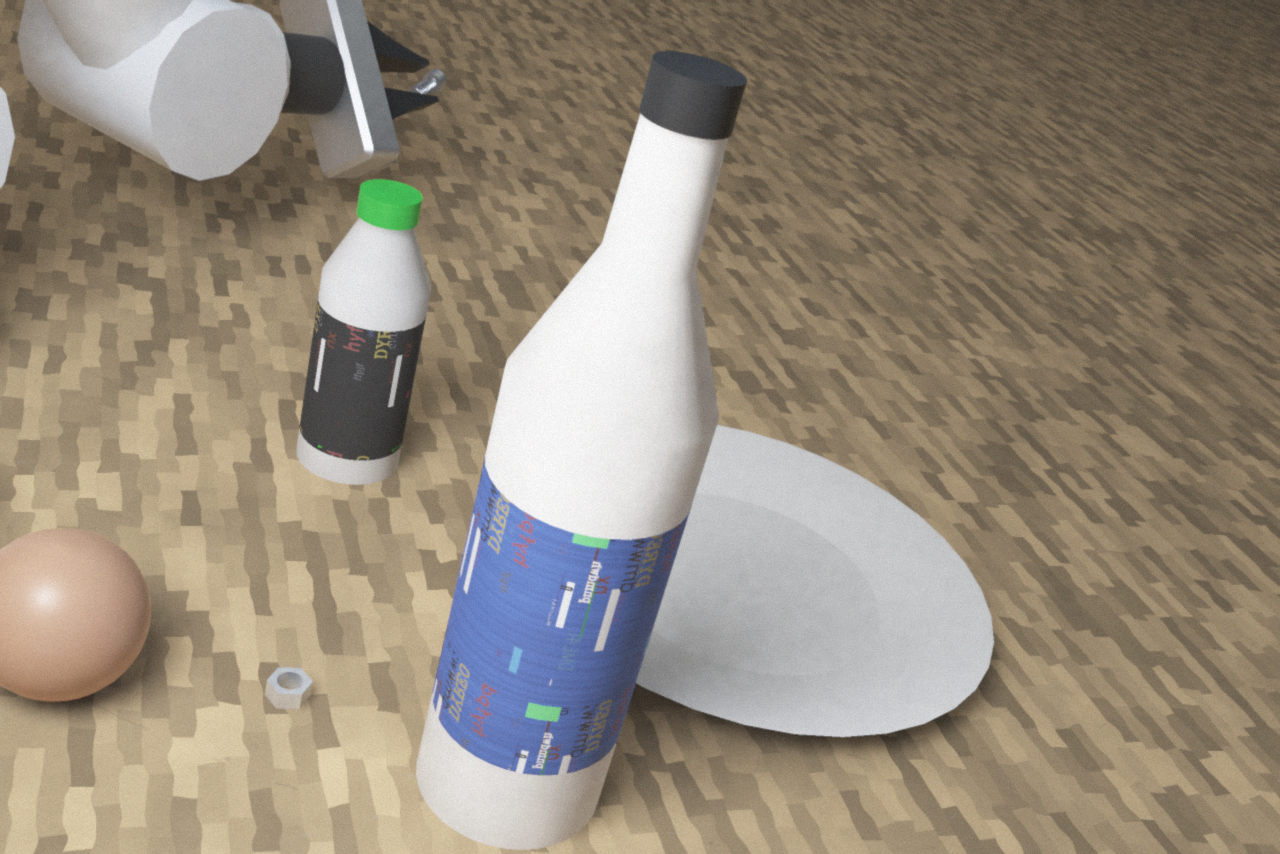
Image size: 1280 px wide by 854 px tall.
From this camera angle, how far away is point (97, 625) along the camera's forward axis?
0.516m

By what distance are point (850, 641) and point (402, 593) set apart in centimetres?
22.6

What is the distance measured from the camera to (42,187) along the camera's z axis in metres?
0.929

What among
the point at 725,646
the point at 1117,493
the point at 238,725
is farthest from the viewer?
the point at 1117,493

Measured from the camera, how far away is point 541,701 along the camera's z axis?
50.0cm

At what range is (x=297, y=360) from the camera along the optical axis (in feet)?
2.678

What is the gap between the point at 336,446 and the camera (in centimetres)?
70.9

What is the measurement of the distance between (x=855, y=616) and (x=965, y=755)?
9.8 centimetres

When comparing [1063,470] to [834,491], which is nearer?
[834,491]

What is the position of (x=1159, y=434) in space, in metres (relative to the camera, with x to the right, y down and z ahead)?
(0.386, 0.006, 1.031)

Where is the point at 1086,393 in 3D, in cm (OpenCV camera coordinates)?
(34.2, -2.6, 106.4)

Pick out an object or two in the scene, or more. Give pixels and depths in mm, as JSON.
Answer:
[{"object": "bottle", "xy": [584, 493], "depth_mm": 456}]

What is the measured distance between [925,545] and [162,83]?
49.9cm

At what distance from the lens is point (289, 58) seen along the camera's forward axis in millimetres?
873

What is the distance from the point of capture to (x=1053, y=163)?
1633 millimetres

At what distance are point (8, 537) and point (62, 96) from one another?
0.323 m

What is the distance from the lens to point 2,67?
1093 mm

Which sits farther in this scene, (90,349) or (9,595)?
(90,349)
